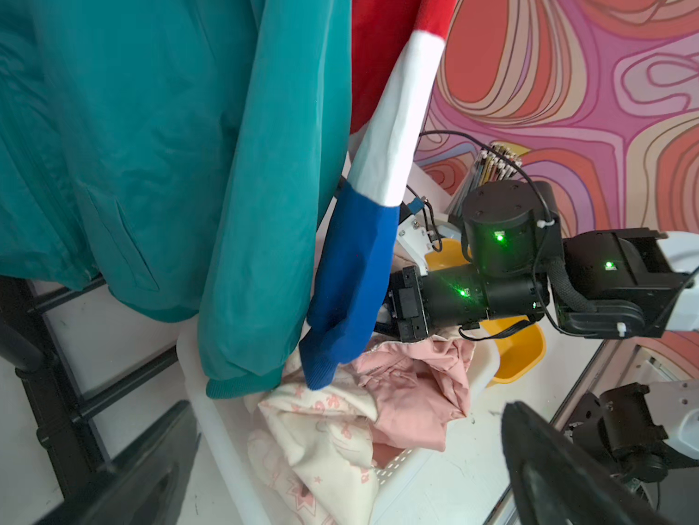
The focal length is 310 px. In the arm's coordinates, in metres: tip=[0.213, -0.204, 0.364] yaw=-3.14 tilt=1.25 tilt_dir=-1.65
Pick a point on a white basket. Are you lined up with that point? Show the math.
White basket: at (246, 489)
Going straight down, the gripper lands at: (273, 510)
Error right in the picture ≈ -0.026 m
Error up in the picture ≈ 0.014 m
Picture right, in the arm's axes = (cos(yaw), sin(yaw)) = (cos(-3.14), sin(-3.14)) = (-1.000, -0.002)
Picture up, in the arm's axes = (-sin(yaw), cos(yaw)) = (0.002, -1.000)
Move = error right × picture right + error up × picture up = -0.026 × (-1.000, -0.002) + 0.014 × (0.002, -1.000) = (0.026, -0.014) m
Goal = tip + move = (0.213, -0.204) + (0.026, -0.014) = (0.239, -0.218) m
Distance to move = √(0.026² + (-0.014)²) = 0.030 m
Lined up (within 0.02 m)? 0.030 ≥ 0.02, so no
